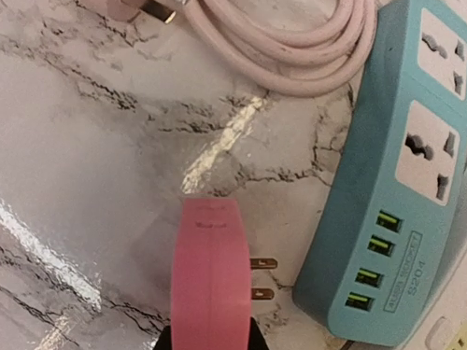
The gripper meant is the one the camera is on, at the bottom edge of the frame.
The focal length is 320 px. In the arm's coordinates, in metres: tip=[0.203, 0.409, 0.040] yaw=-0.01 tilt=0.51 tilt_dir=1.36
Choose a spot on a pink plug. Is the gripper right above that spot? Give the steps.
Pink plug: at (211, 292)
Going straight down, the gripper lands at: (200, 338)
Error right in the image ≈ -0.001 m
Error up in the image ≈ 0.027 m
Image right, in the arm's axes = (cos(yaw), sin(yaw)) = (cos(-0.01), sin(-0.01)) = (1.000, -0.010)
Image up, in the arm's axes = (-sin(yaw), cos(yaw)) = (0.010, 1.000)
Move = error right · image right + error up · image up = -0.001 · (1.000, -0.010) + 0.027 · (0.010, 1.000) = (-0.001, 0.027) m
New position = tip + move = (0.203, 0.409) + (-0.001, 0.027) = (0.202, 0.436) m
Distance to move = √((-0.001)² + 0.027²) = 0.027 m
Lined up (within 0.02 m)? 0.027 ≥ 0.02, so no
